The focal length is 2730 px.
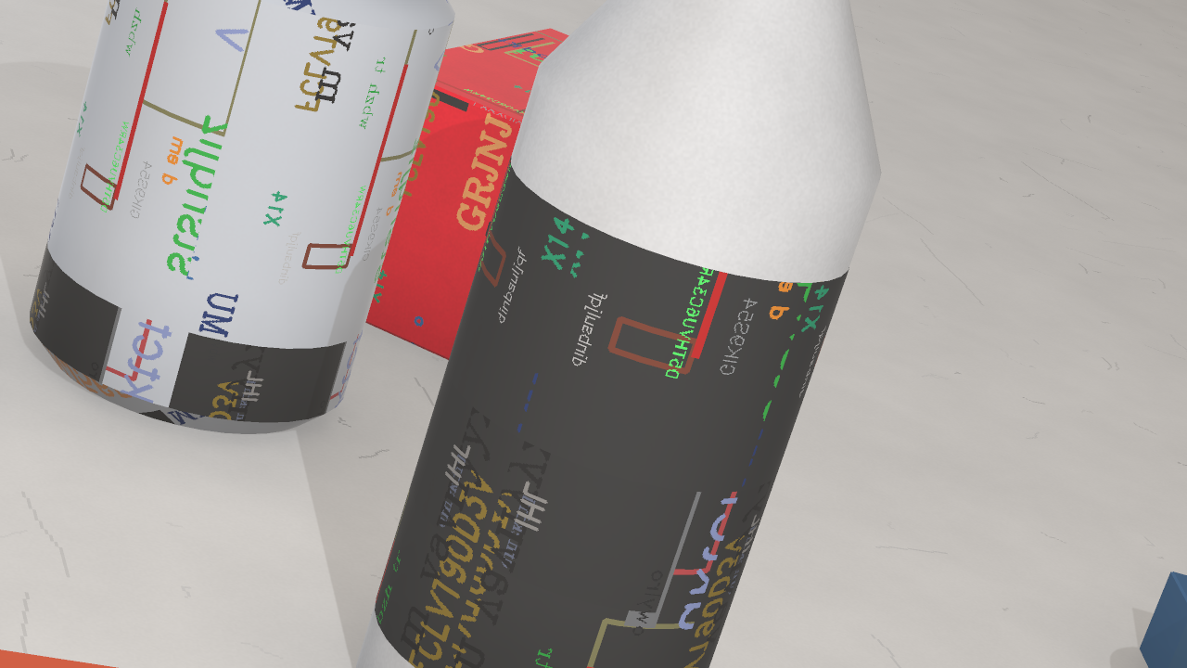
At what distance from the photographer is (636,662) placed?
50.4cm

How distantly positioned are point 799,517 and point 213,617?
19.6 centimetres

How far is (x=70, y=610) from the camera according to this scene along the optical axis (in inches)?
20.64

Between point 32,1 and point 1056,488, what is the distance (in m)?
0.389

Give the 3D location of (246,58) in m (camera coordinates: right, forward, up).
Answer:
(-0.075, 0.590, 0.059)

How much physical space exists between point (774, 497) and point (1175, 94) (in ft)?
2.596

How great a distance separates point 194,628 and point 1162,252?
0.631m

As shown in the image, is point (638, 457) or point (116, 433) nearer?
point (638, 457)

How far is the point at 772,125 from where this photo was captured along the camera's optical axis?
47.3 centimetres

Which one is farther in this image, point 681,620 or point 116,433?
point 116,433

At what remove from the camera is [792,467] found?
0.721 m

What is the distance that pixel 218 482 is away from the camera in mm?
601

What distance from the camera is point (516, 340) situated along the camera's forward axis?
19.32 inches

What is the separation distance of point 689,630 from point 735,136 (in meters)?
0.097

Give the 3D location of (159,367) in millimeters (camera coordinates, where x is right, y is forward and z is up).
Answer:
(-98, 613, -8)

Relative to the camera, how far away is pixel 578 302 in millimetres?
482

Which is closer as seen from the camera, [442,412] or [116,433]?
[442,412]

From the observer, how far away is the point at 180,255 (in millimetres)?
605

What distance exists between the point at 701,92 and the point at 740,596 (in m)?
0.188

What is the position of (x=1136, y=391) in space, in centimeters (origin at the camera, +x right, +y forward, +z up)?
(17.6, 88.6, -1.9)

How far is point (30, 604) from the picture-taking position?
522 mm
